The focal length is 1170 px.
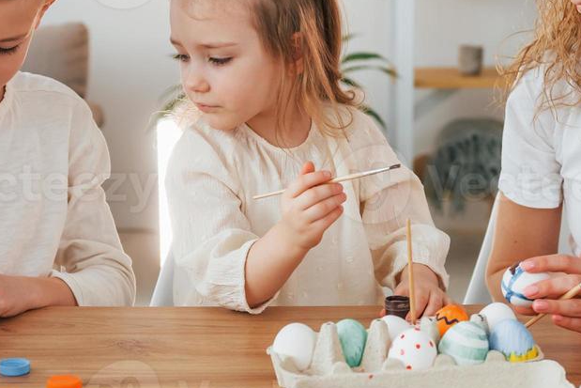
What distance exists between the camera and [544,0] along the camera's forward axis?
72.6 inches

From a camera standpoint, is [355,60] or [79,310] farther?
[355,60]

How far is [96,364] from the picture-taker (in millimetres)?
1258

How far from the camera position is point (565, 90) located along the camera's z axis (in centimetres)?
181

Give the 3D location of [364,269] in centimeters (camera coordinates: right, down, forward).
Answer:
(11, 11, 177)

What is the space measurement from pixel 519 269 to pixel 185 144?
1.90ft

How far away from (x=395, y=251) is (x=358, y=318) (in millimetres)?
333

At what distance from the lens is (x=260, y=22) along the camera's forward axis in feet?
5.70

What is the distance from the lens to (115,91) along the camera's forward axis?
189 inches

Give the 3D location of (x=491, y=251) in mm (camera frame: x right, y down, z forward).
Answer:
(308, 89, 1833)

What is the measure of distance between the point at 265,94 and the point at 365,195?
0.22m

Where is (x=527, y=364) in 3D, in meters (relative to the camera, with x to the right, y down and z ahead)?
(0.22, 0.16, 1.12)

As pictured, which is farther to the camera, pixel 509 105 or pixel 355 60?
pixel 355 60

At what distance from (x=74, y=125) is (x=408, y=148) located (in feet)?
8.93

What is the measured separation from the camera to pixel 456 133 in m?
4.75

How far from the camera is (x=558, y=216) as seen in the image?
1878mm

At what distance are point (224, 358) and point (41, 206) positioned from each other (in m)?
0.65

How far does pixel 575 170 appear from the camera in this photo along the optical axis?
182cm

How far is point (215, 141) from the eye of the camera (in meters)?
1.75

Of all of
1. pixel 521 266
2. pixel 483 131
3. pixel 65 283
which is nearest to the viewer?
pixel 521 266

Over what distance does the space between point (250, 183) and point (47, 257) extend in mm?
356

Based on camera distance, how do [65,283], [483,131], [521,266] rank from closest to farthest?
[521,266], [65,283], [483,131]
